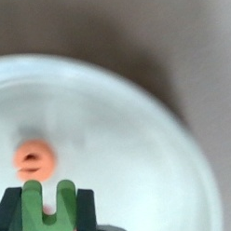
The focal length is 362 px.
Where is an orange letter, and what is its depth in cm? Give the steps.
Position in the image: (33, 158)
Endpoints: (13, 160), (56, 160)
Size in the image = 56 − 13 = 43 px
True size ≈ 2.6 cm
Distance from the camera = focal length × true size / size in the image = 362 × 2.6 / 43 = 21.9 cm
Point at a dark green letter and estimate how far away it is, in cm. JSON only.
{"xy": [49, 228], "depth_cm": 15.5}
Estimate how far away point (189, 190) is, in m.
0.203
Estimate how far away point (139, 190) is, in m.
0.217
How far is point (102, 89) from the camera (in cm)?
19.5
